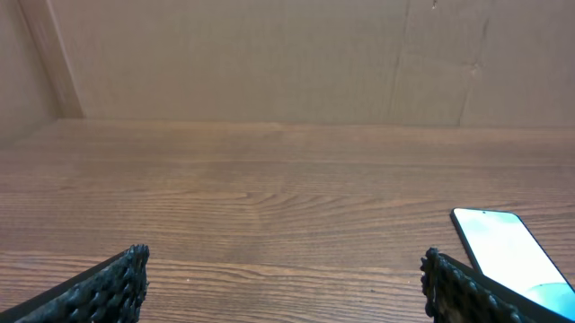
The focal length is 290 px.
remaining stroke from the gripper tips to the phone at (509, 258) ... 150 mm
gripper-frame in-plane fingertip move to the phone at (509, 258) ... Right by 225 mm, down by 145 mm
